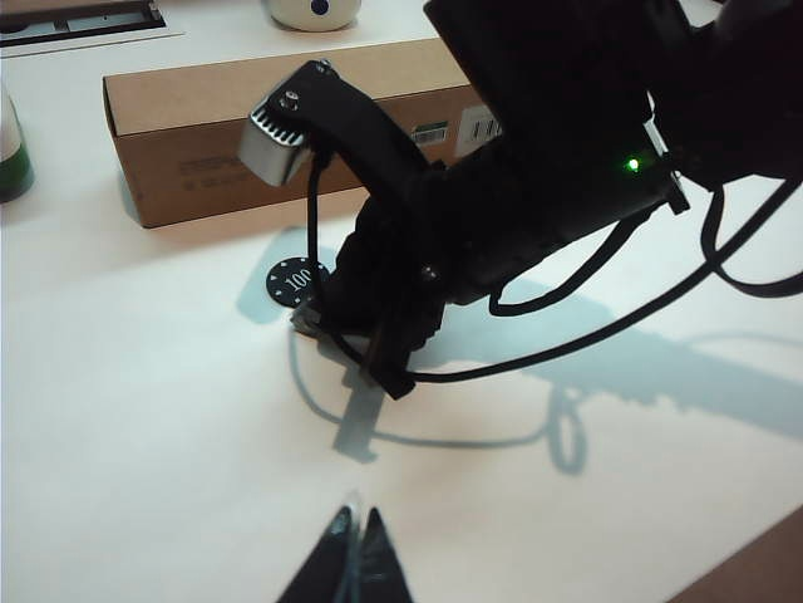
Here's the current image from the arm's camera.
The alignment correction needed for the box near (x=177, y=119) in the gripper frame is 126 mm left and 13 mm up.
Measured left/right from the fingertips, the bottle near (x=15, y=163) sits 235 mm left.
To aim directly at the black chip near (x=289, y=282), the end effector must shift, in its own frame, down.
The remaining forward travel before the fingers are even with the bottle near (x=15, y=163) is 278 mm.
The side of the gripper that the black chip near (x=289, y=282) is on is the left.
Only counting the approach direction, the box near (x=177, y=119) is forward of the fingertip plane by 267 mm.
